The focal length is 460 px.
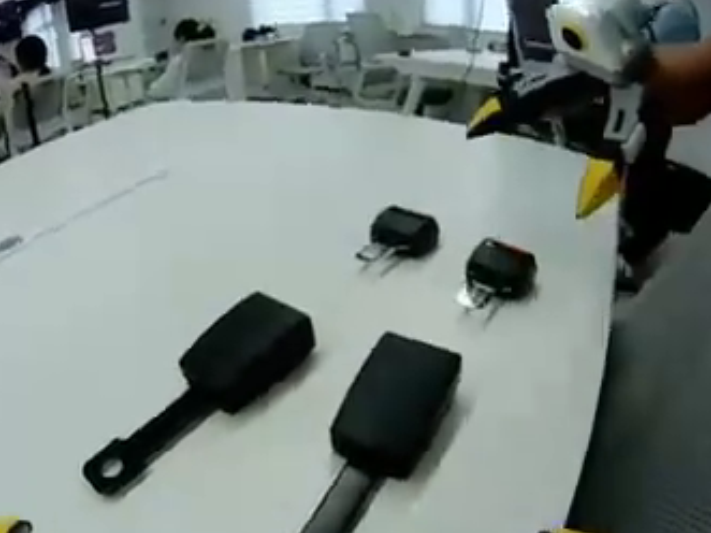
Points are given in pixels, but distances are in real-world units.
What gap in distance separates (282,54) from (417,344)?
370.5 centimetres

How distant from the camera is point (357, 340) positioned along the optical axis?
30.0 cm

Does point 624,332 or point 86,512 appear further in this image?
point 624,332

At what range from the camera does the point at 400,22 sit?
12.792 feet

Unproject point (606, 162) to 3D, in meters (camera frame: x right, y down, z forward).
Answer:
(0.185, -0.078, 0.292)

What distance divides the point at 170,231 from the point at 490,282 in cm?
30.0

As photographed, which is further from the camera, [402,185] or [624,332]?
[402,185]

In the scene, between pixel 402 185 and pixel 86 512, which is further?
pixel 402 185

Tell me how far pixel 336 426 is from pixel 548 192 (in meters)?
0.441

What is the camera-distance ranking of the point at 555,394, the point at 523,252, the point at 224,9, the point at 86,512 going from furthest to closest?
the point at 224,9, the point at 523,252, the point at 555,394, the point at 86,512

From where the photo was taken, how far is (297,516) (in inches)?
7.55

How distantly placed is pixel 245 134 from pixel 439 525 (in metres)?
0.653

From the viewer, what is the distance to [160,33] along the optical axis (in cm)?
508.0

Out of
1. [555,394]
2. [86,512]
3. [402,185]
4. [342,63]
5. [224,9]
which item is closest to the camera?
[86,512]

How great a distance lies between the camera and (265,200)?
48.2 centimetres

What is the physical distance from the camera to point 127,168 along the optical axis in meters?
0.594

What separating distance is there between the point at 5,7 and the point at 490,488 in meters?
6.348

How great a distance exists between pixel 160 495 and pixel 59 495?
60 mm

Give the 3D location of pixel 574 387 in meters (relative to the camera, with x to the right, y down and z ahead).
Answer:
(0.145, 0.074, 0.267)

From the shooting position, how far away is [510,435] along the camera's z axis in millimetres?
237

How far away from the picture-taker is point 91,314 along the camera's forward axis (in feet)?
1.025

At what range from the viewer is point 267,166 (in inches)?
22.54

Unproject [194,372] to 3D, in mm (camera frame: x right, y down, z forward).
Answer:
(-90, 59, 240)
